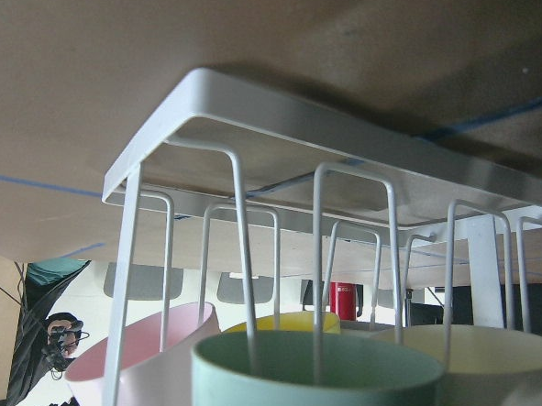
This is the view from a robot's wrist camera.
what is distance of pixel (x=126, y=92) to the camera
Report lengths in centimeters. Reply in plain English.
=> From the viewpoint of this photo, pixel (x=126, y=92) is 13.6 centimeters away.
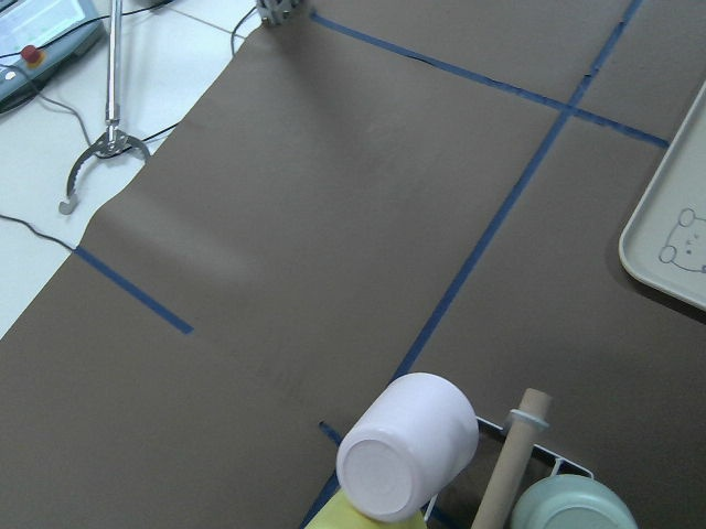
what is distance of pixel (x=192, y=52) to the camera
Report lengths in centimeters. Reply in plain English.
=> From the viewpoint of this photo, pixel (x=192, y=52) is 83.2 centimeters away.
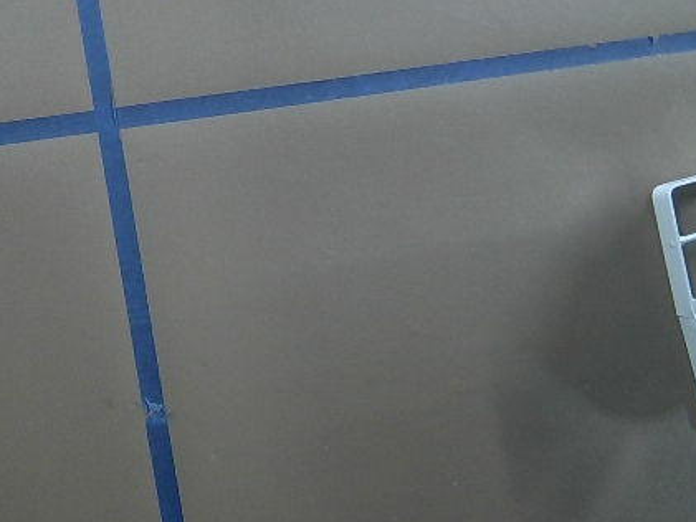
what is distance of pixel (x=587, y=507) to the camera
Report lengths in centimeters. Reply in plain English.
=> From the viewpoint of this photo, pixel (x=587, y=507) is 38.5 centimeters away.
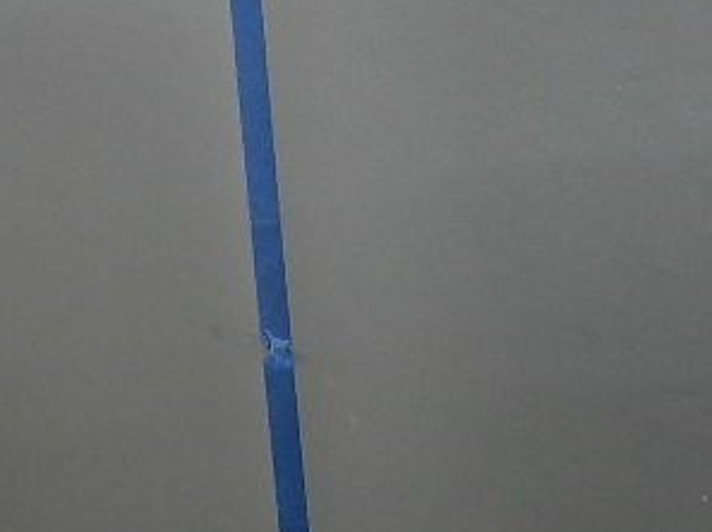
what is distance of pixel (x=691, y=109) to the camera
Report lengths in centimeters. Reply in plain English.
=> From the viewpoint of this photo, pixel (x=691, y=109) is 35.7 centimeters away.
